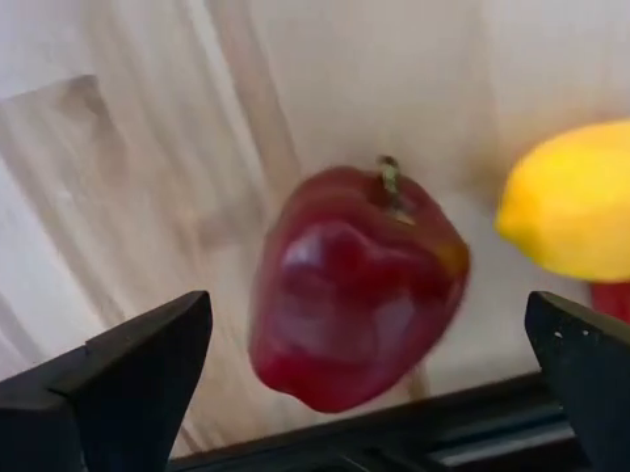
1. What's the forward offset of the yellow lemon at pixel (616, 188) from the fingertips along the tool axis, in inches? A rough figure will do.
approx. 1 in
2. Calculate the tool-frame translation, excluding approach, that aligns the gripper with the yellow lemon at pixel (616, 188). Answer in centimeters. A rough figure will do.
8 cm to the right, 3 cm up
